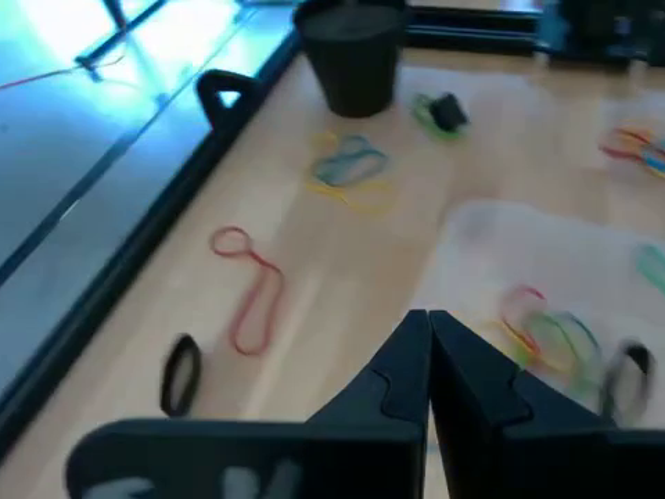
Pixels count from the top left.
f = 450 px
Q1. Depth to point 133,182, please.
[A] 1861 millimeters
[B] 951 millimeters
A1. A

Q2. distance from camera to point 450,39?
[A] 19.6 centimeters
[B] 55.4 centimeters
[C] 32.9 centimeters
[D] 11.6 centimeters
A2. B

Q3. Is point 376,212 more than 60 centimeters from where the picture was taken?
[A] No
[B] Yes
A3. A

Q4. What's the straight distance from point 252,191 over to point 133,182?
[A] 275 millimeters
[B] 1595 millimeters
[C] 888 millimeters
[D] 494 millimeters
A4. B

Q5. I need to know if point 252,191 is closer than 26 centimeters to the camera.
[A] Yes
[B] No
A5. B

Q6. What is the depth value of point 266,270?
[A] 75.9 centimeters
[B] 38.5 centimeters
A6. B

